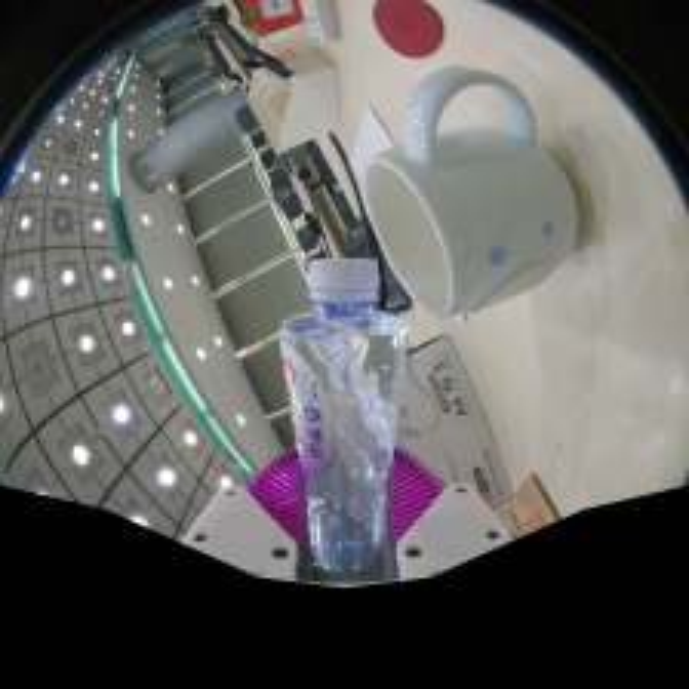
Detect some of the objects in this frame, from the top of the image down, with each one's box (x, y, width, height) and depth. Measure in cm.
white mug: [363, 68, 215, 249], 7.8 cm
gray cardboard box: [397, 338, 114, 173], 37.0 cm
brown cardboard box: [508, 474, 52, 61], 26.3 cm

